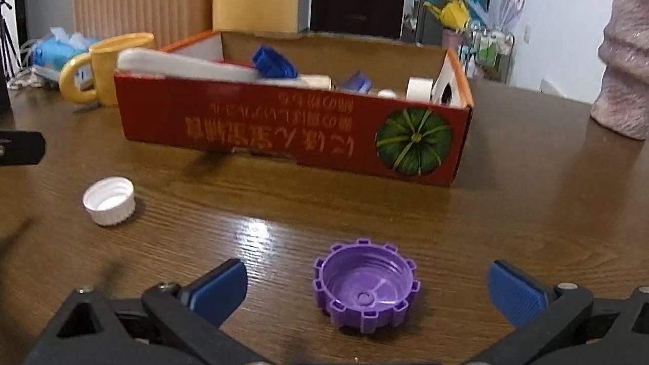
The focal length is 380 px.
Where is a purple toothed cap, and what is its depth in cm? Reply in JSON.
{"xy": [367, 287], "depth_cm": 19.6}
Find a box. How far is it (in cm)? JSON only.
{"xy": [367, 134], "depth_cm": 28.8}
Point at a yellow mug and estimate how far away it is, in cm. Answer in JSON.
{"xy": [104, 52], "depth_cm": 36.0}
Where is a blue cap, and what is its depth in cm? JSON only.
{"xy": [268, 61], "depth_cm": 36.8}
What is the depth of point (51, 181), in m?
0.25
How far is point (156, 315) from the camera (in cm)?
7.0
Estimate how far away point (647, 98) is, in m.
0.45
